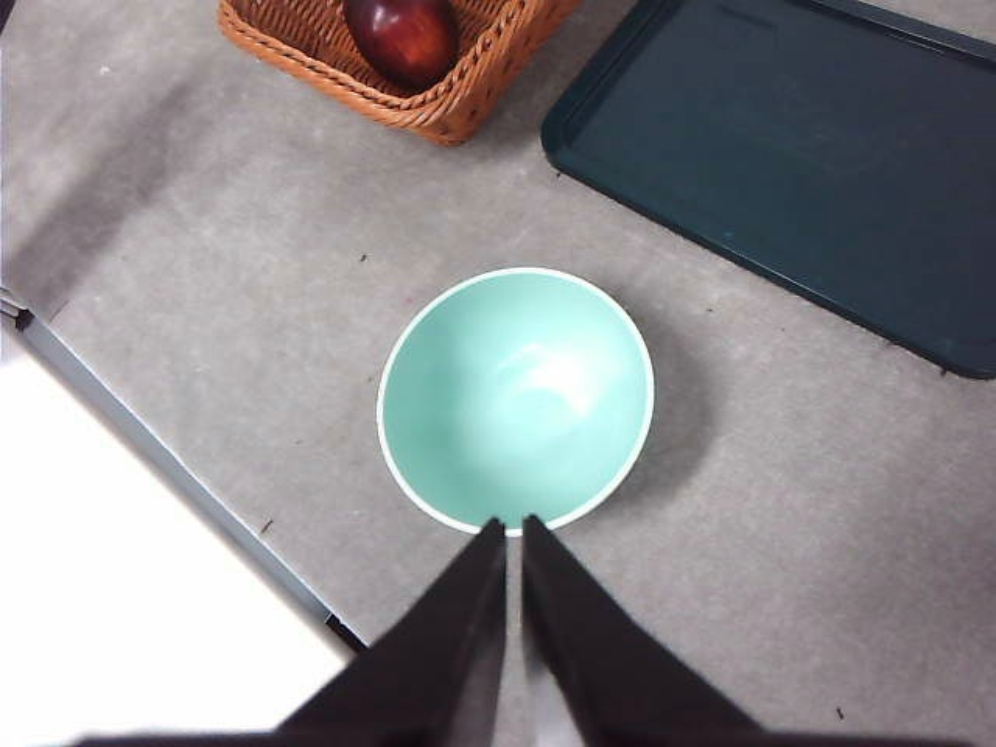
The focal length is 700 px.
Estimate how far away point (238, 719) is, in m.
0.33
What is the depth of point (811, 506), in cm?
30.2
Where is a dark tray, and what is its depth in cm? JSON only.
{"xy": [778, 156], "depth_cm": 36.1}
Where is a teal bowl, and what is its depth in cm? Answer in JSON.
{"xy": [514, 397], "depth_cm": 34.7}
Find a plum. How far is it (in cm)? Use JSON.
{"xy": [402, 35], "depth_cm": 39.0}
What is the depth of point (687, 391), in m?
0.34
